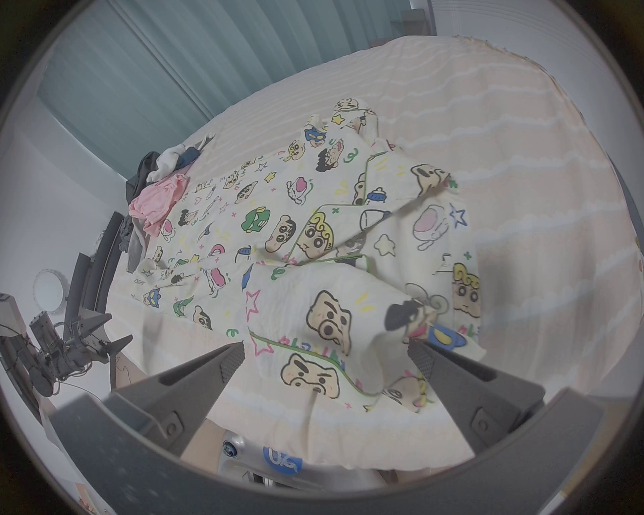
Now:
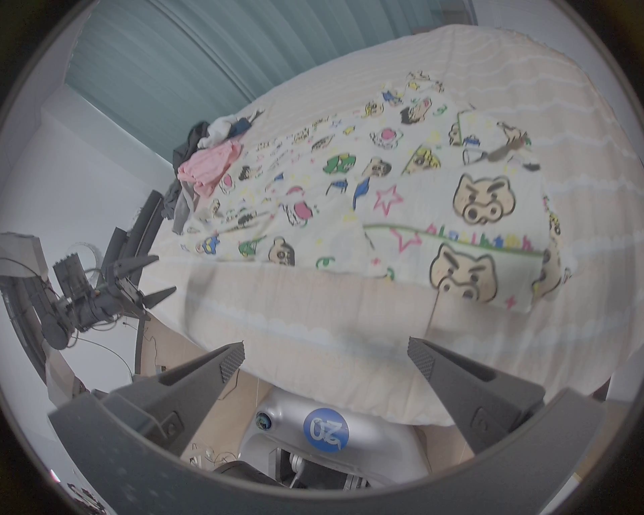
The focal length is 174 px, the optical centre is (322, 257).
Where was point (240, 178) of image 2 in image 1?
[180, 223]
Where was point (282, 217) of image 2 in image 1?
[204, 281]
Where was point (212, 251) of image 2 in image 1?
[156, 305]
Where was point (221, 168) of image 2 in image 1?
[167, 206]
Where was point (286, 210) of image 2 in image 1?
[206, 274]
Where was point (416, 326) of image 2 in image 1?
[302, 395]
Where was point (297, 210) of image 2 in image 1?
[213, 276]
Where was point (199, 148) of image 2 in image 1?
[148, 183]
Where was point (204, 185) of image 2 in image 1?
[152, 225]
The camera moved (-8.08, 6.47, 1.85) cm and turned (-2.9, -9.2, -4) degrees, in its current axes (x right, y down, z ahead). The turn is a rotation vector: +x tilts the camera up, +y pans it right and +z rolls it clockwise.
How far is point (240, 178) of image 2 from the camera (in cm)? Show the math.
Match in image 1: (180, 223)
Lens distortion: too large to triangulate
Depth ≈ 36.1 cm
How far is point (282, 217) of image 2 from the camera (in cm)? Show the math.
Match in image 1: (204, 281)
Lens distortion: too large to triangulate
Depth ≈ 22.8 cm
